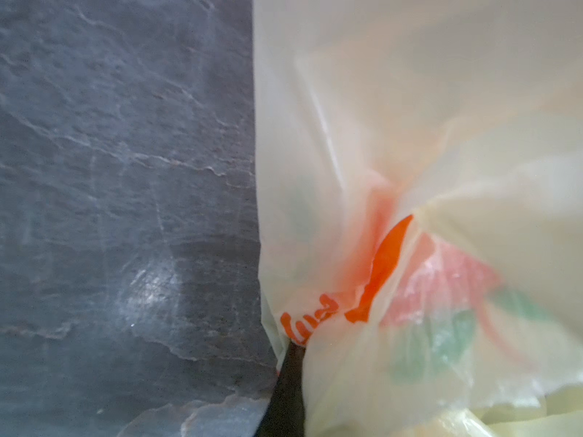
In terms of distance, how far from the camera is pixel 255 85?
8.1 cm

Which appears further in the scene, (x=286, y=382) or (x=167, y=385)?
(x=167, y=385)

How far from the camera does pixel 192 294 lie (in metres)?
0.088

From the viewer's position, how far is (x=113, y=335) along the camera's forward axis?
8.5cm

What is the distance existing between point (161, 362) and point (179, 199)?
53 mm

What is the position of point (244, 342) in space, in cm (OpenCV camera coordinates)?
(-1.7, 4.3, 9.4)

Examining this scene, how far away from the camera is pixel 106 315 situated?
83 mm

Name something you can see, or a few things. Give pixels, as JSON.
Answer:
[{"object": "limp plastic bag", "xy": [450, 132]}]

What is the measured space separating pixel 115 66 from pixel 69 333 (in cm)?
7.8

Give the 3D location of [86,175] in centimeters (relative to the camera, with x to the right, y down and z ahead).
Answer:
(-6.1, -1.2, 7.6)

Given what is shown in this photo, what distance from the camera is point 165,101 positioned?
0.253 feet

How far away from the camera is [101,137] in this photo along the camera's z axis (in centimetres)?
7.5

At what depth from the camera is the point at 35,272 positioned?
0.254 ft

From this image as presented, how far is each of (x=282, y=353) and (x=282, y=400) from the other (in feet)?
0.098

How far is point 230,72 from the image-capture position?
0.260 feet

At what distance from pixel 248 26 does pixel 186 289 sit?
3.31 inches

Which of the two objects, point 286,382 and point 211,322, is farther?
point 211,322
